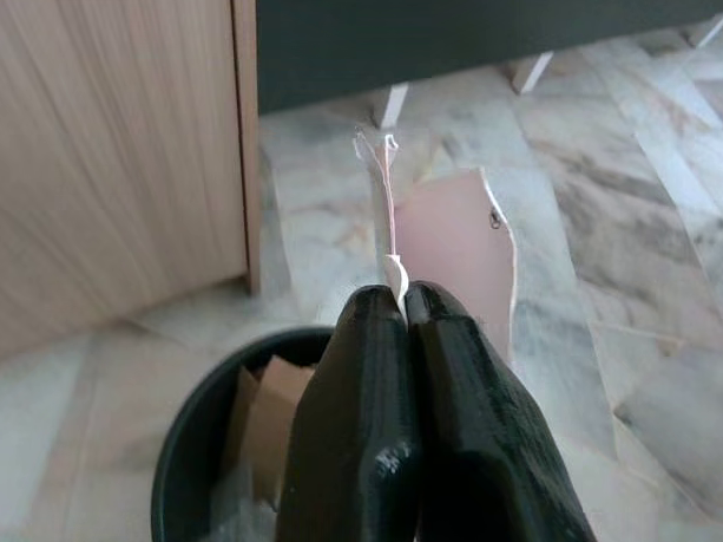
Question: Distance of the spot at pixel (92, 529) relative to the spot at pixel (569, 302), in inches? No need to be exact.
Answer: 33

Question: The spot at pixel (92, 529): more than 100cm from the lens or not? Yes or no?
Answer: no

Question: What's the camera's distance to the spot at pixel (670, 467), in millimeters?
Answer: 791

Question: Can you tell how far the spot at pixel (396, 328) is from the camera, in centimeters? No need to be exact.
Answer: 7

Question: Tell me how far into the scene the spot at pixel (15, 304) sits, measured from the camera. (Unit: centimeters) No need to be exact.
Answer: 51

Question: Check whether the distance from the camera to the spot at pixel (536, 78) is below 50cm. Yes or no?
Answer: no

